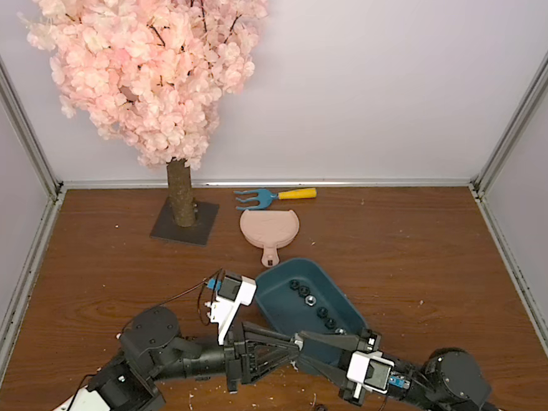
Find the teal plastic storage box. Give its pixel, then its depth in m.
(294, 291), 1.015 m
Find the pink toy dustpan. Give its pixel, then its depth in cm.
(269, 231), 113.3 cm
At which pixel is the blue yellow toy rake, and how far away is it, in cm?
(262, 199), 118.4 cm
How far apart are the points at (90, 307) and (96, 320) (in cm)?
3.4
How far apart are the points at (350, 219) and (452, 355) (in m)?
0.615
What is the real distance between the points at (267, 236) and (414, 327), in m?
0.392
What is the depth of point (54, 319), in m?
0.981
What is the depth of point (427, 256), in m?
1.090
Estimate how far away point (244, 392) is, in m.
0.880
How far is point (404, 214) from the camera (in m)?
1.156
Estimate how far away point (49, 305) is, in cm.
101.9
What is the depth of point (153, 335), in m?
0.544
